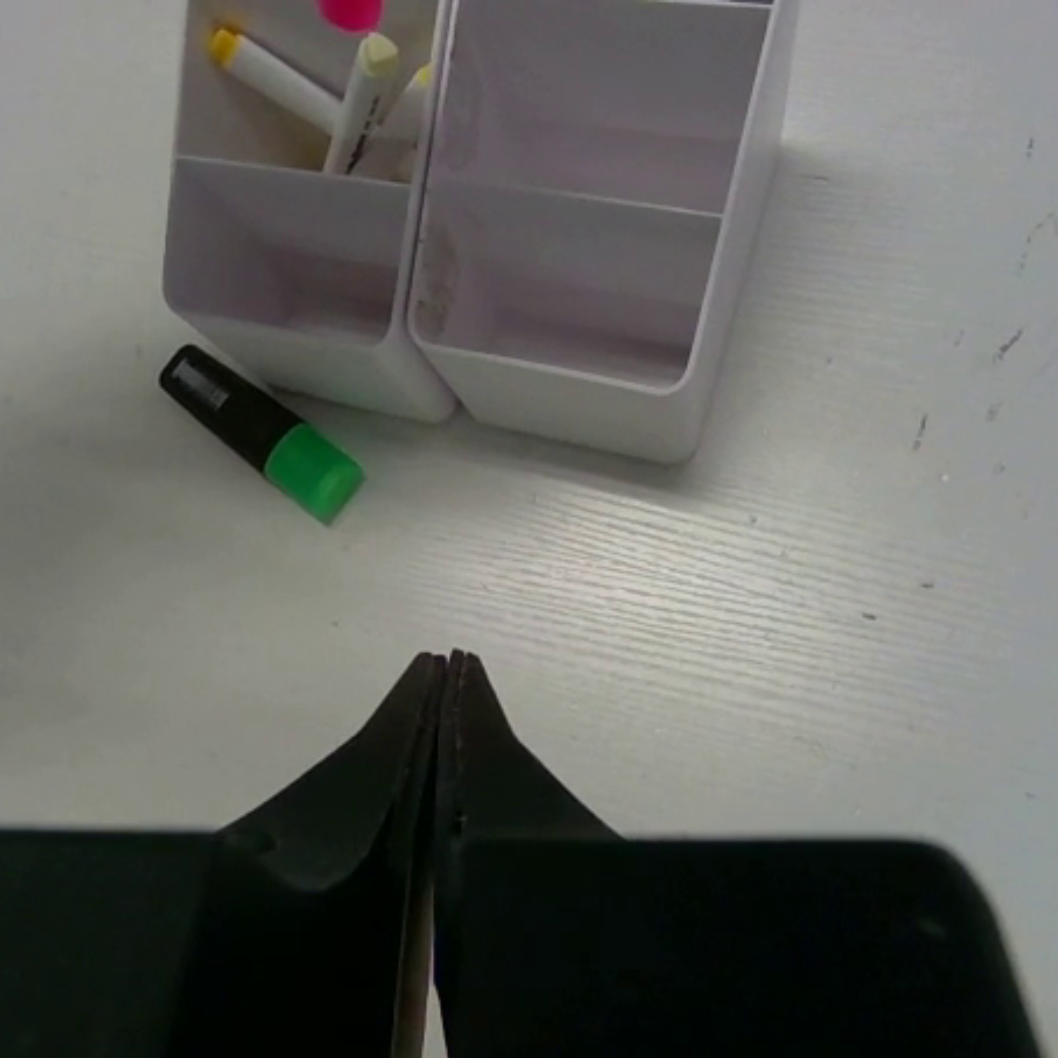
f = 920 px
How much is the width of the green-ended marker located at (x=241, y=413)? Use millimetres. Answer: 27 mm.
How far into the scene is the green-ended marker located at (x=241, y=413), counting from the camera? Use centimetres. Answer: 37.4 cm.
